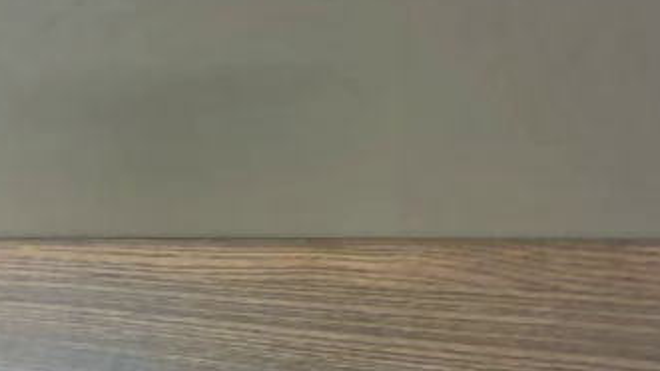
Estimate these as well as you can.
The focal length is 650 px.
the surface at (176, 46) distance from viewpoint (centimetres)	19
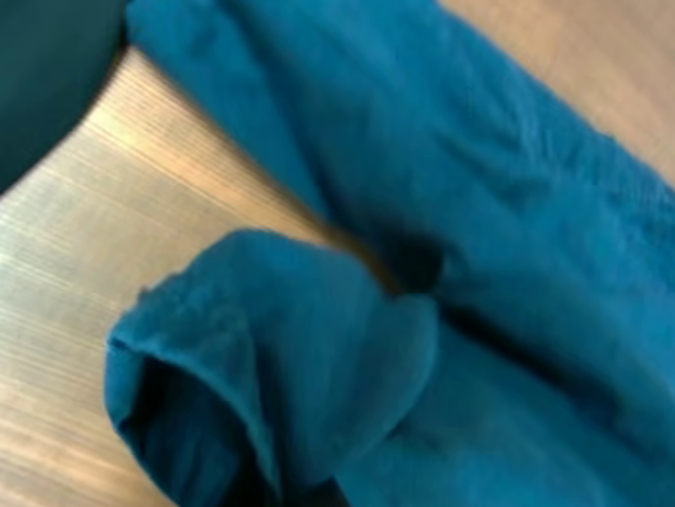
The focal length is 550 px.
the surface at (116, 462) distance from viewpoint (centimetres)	25
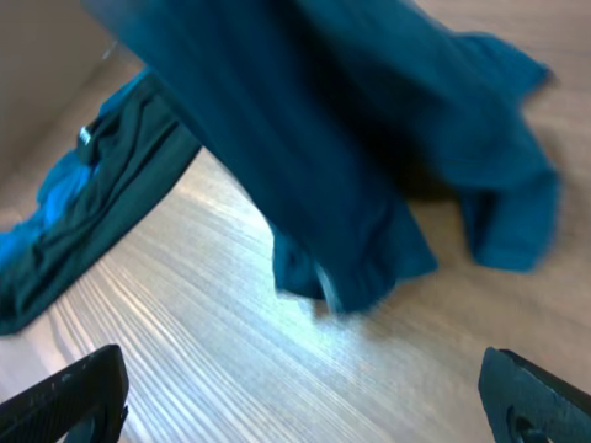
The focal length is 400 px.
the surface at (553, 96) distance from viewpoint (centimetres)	34
